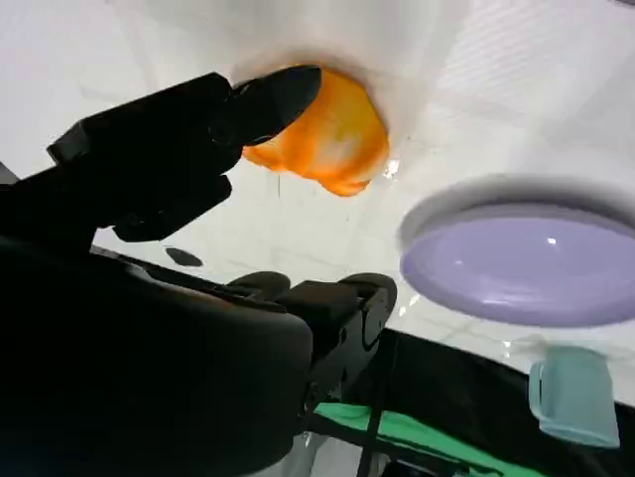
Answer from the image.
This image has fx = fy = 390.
> So how far away from us is the point at (57, 21) in this picture, in cm?
around 24.2 centimetres
> Give an estimate of the distance between the mug at pixel (575, 397) and the plate at pixel (526, 264). (Unit: cm)
around 22.2 centimetres
> The mug at pixel (575, 397) vs the plate at pixel (526, 264): is the first one nearer the camera? (Y/N)
N
